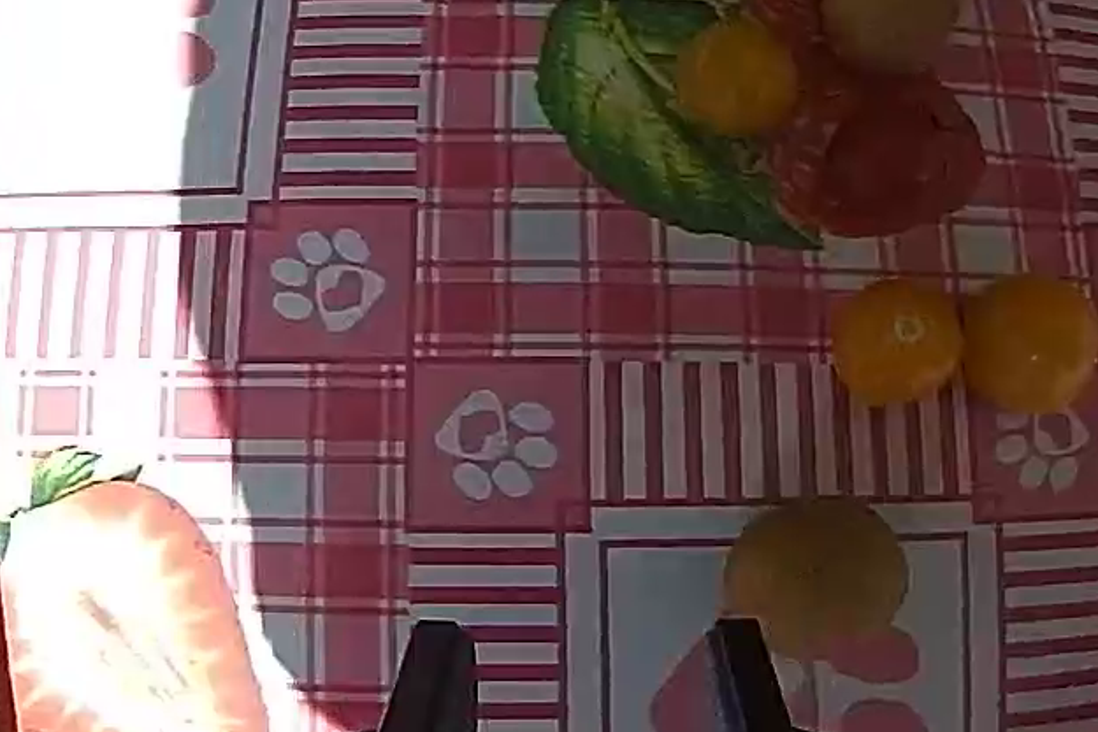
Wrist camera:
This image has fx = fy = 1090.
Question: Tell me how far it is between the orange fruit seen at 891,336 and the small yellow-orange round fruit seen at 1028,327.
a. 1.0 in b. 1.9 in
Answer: a

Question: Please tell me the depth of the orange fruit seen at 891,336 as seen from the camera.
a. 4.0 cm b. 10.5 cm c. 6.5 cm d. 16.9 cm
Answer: d

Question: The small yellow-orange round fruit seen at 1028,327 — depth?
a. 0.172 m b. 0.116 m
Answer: a

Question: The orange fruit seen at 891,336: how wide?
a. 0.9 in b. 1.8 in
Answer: a

